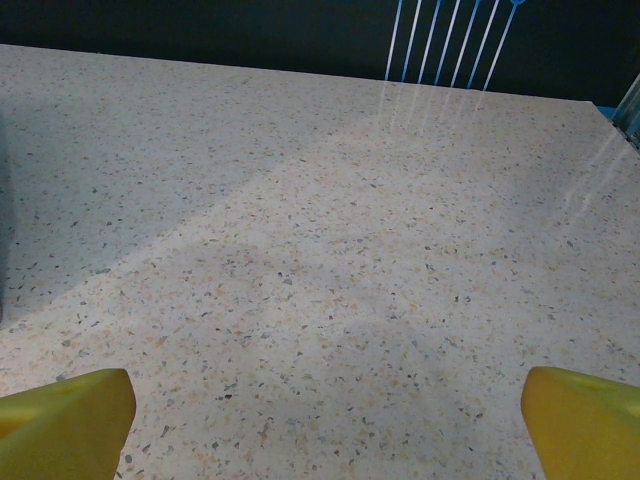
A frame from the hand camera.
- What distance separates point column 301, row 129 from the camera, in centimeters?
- 33 cm
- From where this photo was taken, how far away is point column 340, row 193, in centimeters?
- 28 cm
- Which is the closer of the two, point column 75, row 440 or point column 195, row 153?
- Point column 75, row 440
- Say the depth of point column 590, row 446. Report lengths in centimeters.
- 7 cm
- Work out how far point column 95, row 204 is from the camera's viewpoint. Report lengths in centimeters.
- 25 cm
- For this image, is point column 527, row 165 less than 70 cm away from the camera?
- Yes
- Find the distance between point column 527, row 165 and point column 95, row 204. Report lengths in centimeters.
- 33 cm
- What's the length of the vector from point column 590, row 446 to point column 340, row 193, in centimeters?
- 22 cm
